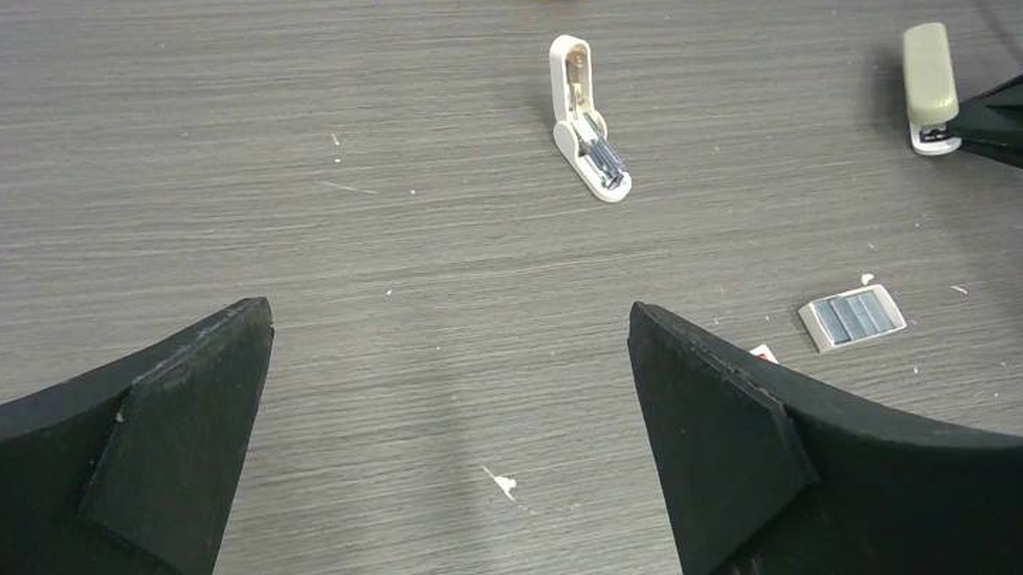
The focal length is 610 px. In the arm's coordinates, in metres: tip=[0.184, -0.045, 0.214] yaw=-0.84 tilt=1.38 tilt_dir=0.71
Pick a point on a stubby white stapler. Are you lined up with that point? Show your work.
Stubby white stapler: at (578, 131)
Going straight down, the gripper lands at: (420, 454)
Offset right in the image ≈ 0.101 m
Offset up in the image ≈ 0.207 m
Image right, in the arm's axes = (cos(yaw), sin(yaw)) = (cos(-0.84), sin(-0.84)) = (0.667, -0.745)
Image up, in the arm's axes = (-sin(yaw), cos(yaw)) = (0.745, 0.667)
Move = offset right × image right + offset up × image up = 0.101 × (0.667, -0.745) + 0.207 × (0.745, 0.667) = (0.222, 0.063) m
Target = tip + move = (0.184, -0.045) + (0.222, 0.063) = (0.406, 0.018) m
Distance to move = √(0.222² + 0.063²) = 0.231 m
Lined up (within 0.02 m)? 0.231 ≥ 0.02, so no
